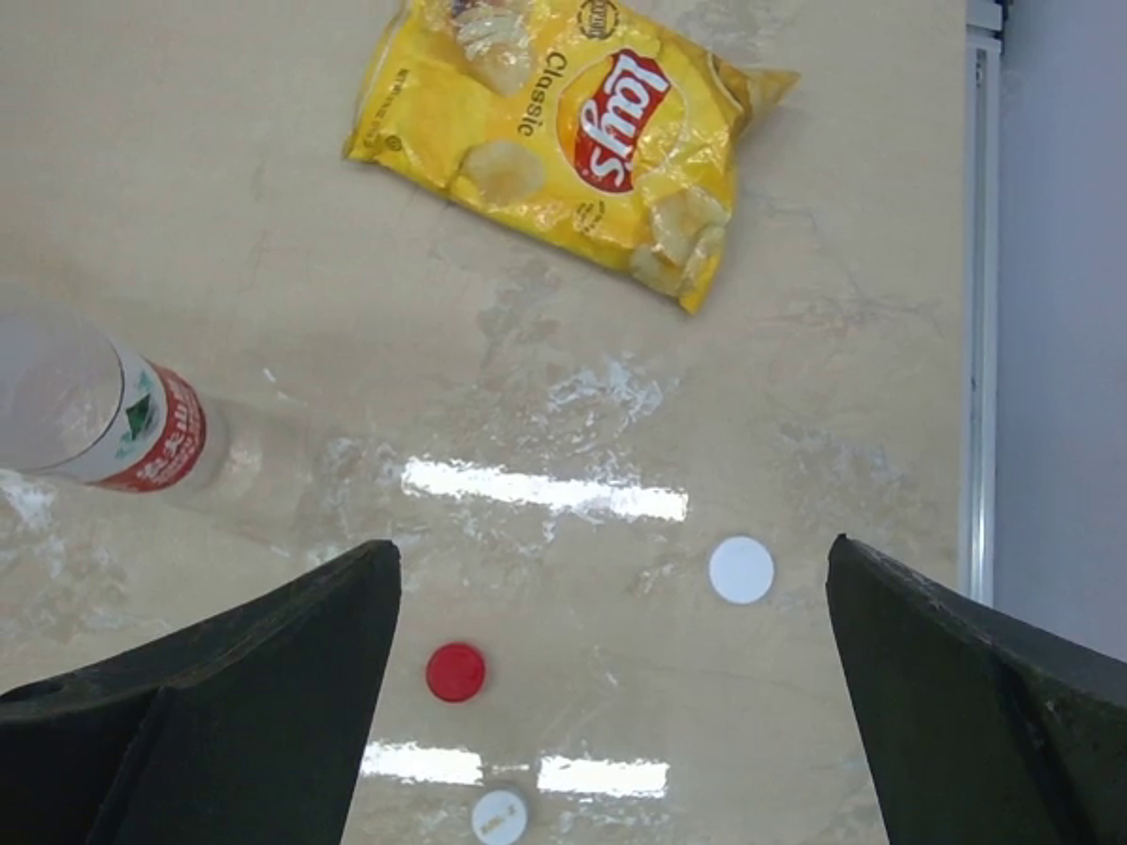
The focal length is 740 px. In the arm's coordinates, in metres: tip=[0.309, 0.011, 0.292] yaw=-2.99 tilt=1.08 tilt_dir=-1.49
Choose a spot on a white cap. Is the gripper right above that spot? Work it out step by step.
White cap: at (500, 811)
Going straight down, the gripper lands at: (549, 590)
Error right in the image ≈ -0.025 m
Error up in the image ≈ -0.116 m
Image right, in the arm's axes = (cos(yaw), sin(yaw)) = (cos(-2.99), sin(-2.99)) = (-0.989, -0.151)
Image up, in the arm's axes = (-sin(yaw), cos(yaw)) = (0.151, -0.989)
Move = error right * image right + error up * image up = -0.025 * (-0.989, -0.151) + (-0.116) * (0.151, -0.989) = (0.007, 0.118) m
New position = tip + move = (0.309, 0.011) + (0.007, 0.118) = (0.316, 0.129) m
Length of the move = sqrt(0.007^2 + 0.118^2) = 0.118 m
Lined up (within 0.02 m)? 0.118 >= 0.02, so no
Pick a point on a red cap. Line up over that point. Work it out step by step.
Red cap: at (458, 664)
Going straight down, the gripper lands at: (549, 590)
Error right in the image ≈ -0.049 m
Error up in the image ≈ -0.040 m
Image right, in the arm's axes = (cos(yaw), sin(yaw)) = (cos(-2.99), sin(-2.99)) = (-0.989, -0.151)
Image up, in the arm's axes = (-sin(yaw), cos(yaw)) = (0.151, -0.989)
Move = error right * image right + error up * image up = -0.049 * (-0.989, -0.151) + (-0.040) * (0.151, -0.989) = (0.042, 0.047) m
New position = tip + move = (0.309, 0.011) + (0.042, 0.047) = (0.351, 0.058) m
Length of the move = sqrt(0.042^2 + 0.047^2) = 0.063 m
Lined up to begin with (within 0.02 m)? 0.063 >= 0.02, so no
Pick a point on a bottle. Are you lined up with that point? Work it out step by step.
Bottle: at (98, 415)
Going straight down, the gripper lands at: (549, 590)
Error right in the image ≈ -0.176 m
Error up in the image ≈ 0.059 m
Image right, in the arm's axes = (cos(yaw), sin(yaw)) = (cos(-2.99), sin(-2.99)) = (-0.989, -0.151)
Image up, in the arm's axes = (-sin(yaw), cos(yaw)) = (0.151, -0.989)
Move = error right * image right + error up * image up = -0.176 * (-0.989, -0.151) + 0.059 * (0.151, -0.989) = (0.183, -0.032) m
New position = tip + move = (0.309, 0.011) + (0.183, -0.032) = (0.492, -0.021) m
Length of the move = sqrt(0.183^2 + (-0.032)^2) = 0.186 m
Lined up (within 0.02 m)? 0.186 >= 0.02, so no
